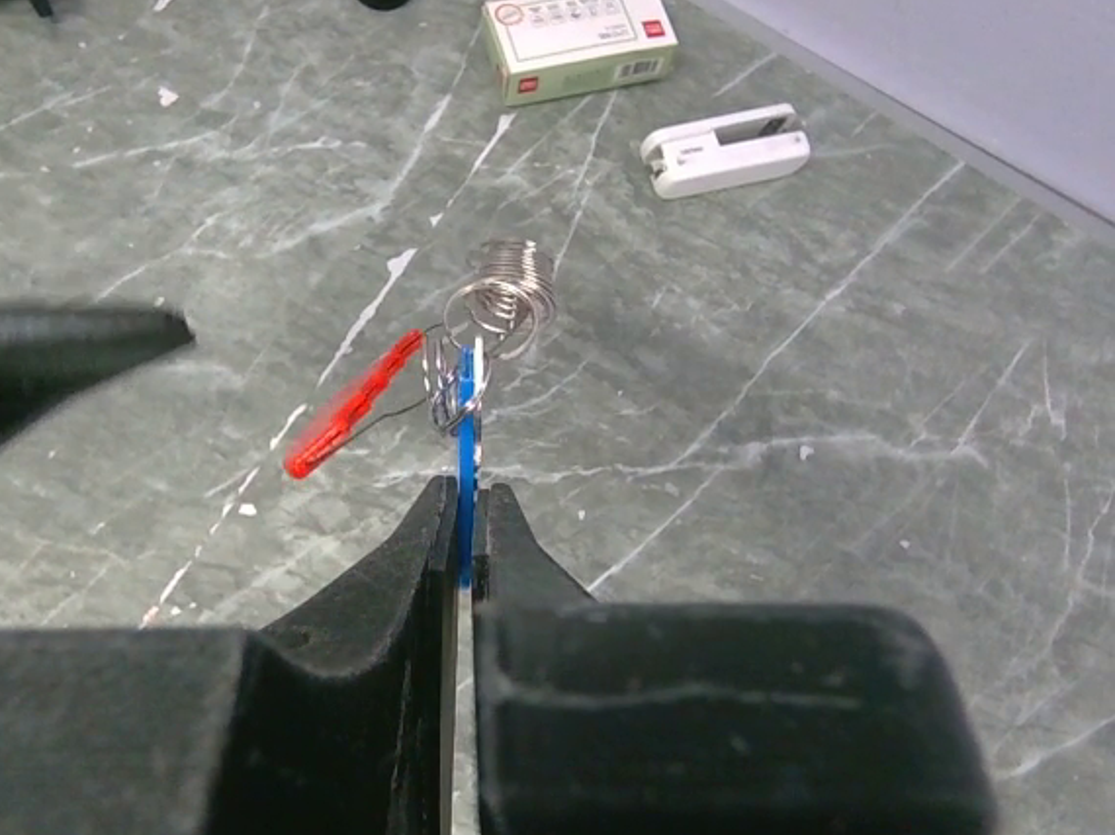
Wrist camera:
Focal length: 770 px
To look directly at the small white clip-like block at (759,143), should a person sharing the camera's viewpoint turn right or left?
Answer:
right
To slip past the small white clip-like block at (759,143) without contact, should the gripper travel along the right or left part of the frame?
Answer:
left
